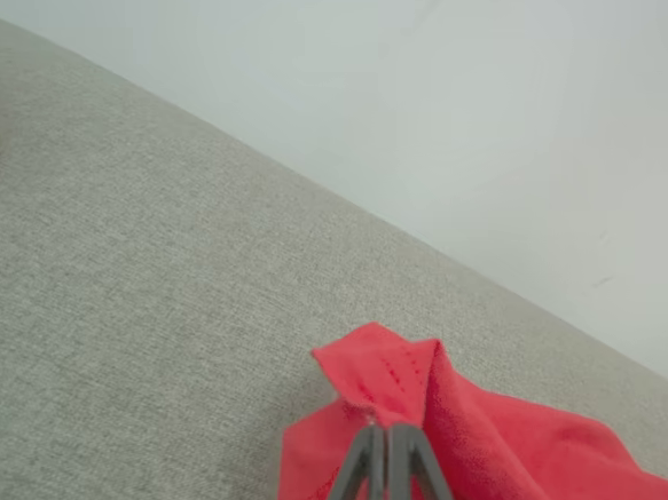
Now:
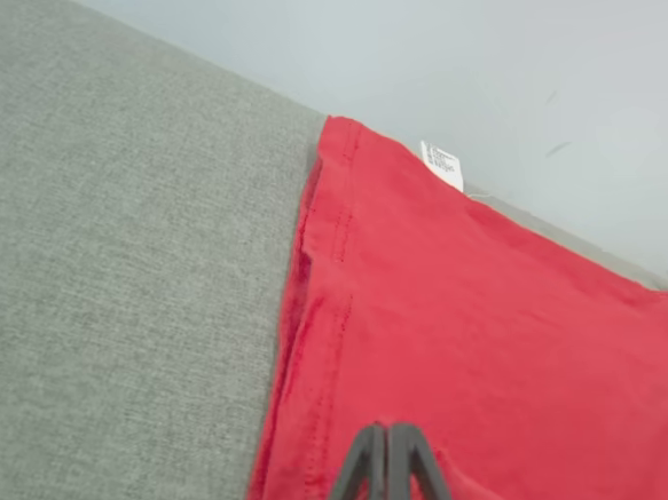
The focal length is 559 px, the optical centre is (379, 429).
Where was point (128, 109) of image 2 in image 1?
[272, 206]
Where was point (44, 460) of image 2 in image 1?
[203, 415]
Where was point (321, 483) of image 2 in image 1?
hidden
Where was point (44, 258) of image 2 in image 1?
[212, 289]
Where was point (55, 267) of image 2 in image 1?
[220, 296]
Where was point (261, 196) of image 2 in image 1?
[365, 276]
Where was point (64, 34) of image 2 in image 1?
[229, 154]
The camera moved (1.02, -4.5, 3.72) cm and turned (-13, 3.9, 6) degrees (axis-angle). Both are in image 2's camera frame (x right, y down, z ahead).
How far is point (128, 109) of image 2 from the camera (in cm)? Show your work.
In image 1: (272, 206)
Lens distortion: too large to triangulate
Depth by eye ~ 22.3 cm
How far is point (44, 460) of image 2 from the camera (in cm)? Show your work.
In image 1: (203, 415)
Lens distortion: small
Corrected for the turn = (203, 415) rotated by (13, -3.9, -6) degrees = (147, 305)
Disparity in y = 305 - 460 = -155 px
Pixels from centre = 305 - 429 = -124 px
Depth = (focal length * move down - pixels from centre * move ahead) / disparity = (559 * (-4.5) - (-124) * 3.72) / (-155) = (-2515.5 - (-461.28)) / (-155) = -2054.22 / (-155) = 13.3 cm
